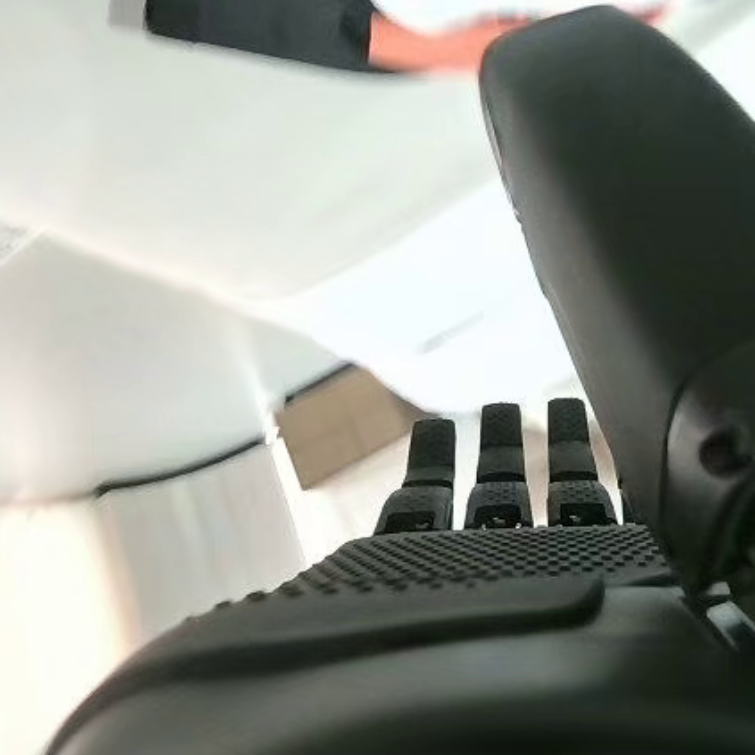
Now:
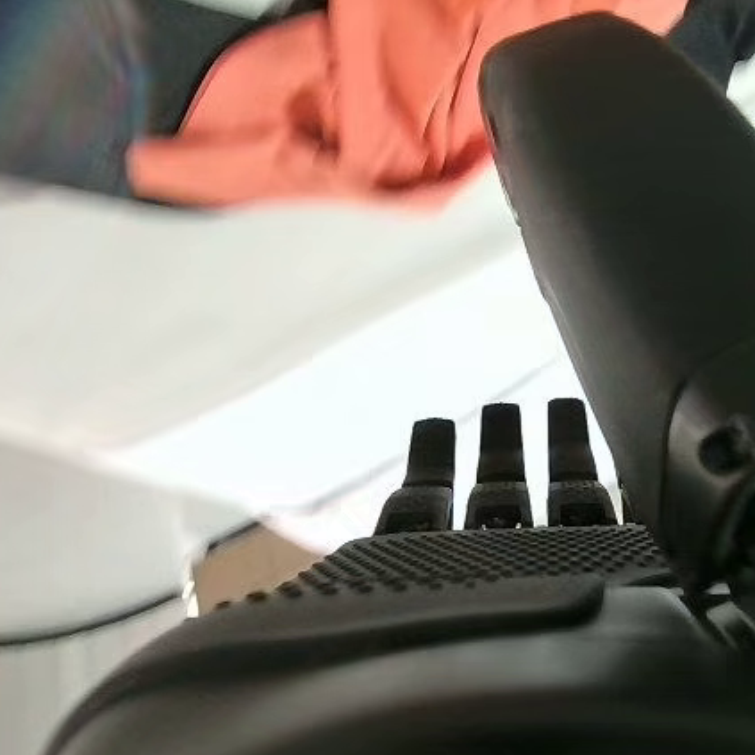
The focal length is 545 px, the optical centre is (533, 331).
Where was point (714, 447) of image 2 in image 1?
on the gripper
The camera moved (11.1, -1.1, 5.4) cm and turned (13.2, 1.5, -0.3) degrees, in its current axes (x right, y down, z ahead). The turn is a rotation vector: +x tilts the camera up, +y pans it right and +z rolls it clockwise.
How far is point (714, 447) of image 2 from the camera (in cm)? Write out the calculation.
Same point in image 1: it moves with the camera, so can't triangulate
Depth by eye ≈ 5.0 cm
